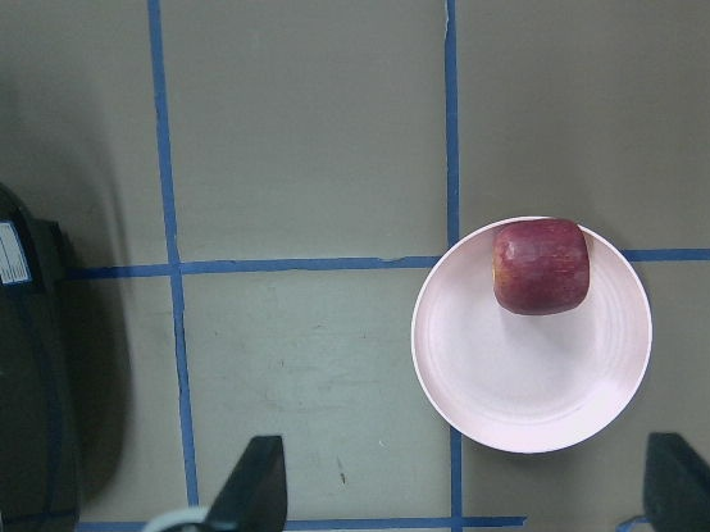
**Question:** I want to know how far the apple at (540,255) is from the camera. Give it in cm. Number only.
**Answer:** 43.5

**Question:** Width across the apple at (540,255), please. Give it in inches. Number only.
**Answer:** 2.7

